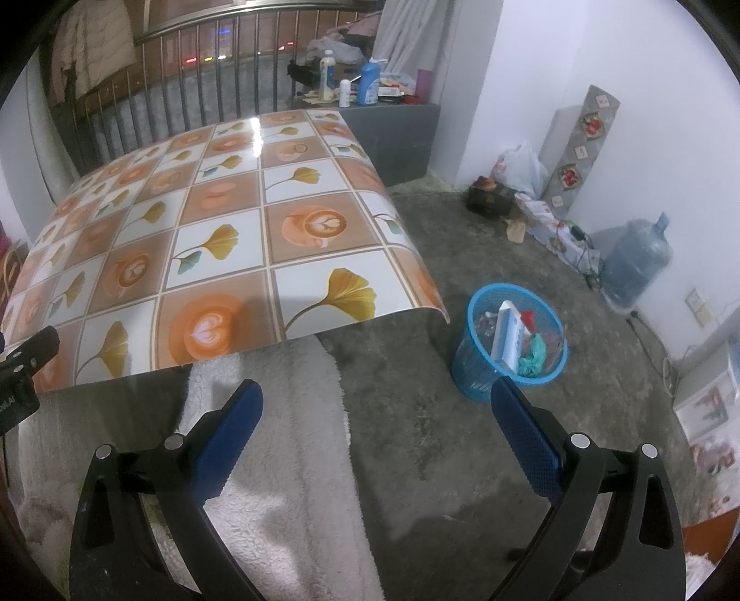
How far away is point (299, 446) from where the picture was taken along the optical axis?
0.622ft

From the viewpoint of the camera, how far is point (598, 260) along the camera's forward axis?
3.254 feet

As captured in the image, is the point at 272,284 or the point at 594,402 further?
the point at 594,402

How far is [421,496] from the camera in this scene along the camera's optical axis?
1.679 feet

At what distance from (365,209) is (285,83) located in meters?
2.202

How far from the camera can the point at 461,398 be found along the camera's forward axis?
26.08 inches

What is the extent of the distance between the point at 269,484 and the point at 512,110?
1492 millimetres

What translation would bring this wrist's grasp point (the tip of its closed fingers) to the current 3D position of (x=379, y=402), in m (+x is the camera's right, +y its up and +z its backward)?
(-0.002, -0.186, -0.507)

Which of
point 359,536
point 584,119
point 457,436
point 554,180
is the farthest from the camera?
point 554,180

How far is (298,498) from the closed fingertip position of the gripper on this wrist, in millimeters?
119

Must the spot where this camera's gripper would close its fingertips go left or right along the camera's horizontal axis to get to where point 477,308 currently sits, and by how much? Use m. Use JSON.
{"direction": "right", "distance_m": 0.215}

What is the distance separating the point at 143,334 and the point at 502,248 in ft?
3.705

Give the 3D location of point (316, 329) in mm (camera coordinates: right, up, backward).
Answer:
(-42, -16, -188)

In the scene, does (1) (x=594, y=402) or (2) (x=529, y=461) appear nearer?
(2) (x=529, y=461)

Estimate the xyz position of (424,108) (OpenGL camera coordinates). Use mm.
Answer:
(186, 816, -972)

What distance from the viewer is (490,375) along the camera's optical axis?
52.5cm

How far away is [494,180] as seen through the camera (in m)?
1.155

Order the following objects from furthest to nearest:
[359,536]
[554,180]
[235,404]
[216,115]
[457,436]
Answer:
[216,115] → [554,180] → [457,436] → [359,536] → [235,404]

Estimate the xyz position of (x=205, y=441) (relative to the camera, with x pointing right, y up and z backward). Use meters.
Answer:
(-0.050, -0.039, -0.064)

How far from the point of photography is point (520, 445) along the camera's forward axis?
7.8cm

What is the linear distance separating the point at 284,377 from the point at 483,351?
0.389 metres

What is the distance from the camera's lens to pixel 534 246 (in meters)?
1.091

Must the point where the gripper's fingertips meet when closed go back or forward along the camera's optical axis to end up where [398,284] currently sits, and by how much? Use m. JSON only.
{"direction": "forward", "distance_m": 0.092}

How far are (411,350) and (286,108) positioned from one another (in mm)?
2139

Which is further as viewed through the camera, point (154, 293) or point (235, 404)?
point (154, 293)

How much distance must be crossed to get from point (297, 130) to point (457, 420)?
701 millimetres

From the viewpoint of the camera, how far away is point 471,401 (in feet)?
2.160
